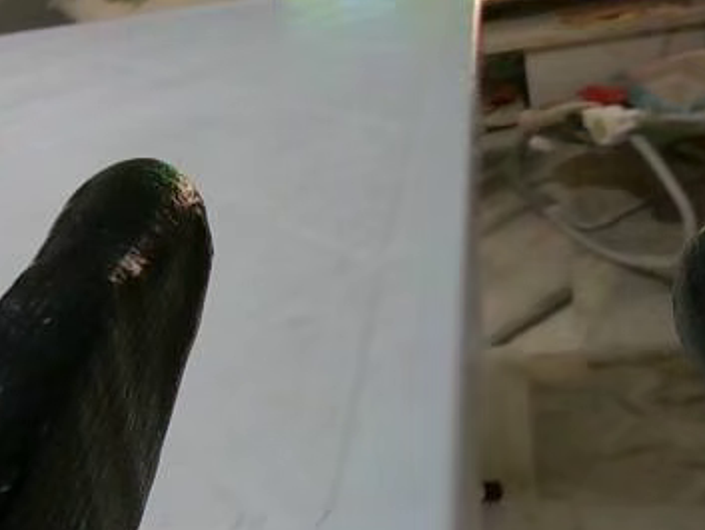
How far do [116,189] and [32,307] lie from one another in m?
0.03

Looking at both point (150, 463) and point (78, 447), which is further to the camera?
point (150, 463)

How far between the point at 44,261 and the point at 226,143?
480 millimetres

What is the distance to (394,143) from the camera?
1.586ft

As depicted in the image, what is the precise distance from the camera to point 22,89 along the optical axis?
0.85 meters

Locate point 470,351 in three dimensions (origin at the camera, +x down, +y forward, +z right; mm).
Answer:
(32, 317, 45)

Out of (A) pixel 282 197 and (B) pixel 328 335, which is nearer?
(B) pixel 328 335

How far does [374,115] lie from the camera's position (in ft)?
1.74

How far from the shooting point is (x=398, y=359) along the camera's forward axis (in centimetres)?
31.2

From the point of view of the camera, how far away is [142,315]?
8.2cm

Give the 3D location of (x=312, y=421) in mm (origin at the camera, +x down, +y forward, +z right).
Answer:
(53, 295, -14)

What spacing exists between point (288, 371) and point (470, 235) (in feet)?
0.37

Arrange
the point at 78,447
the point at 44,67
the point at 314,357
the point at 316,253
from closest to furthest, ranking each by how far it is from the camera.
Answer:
the point at 78,447
the point at 314,357
the point at 316,253
the point at 44,67

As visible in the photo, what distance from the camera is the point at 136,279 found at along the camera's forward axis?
81 mm

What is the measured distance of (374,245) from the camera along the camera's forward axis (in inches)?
15.30

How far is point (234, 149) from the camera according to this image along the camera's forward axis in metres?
0.54

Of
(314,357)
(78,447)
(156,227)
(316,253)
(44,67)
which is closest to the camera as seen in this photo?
(78,447)

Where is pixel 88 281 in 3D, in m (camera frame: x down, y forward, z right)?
(0.001, 0.076, -0.024)

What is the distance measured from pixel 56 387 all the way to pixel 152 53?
33.48 inches

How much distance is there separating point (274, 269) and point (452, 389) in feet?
0.43

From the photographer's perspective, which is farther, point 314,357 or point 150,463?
point 314,357

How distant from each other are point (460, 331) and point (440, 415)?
0.158ft

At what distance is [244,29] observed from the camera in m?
0.85
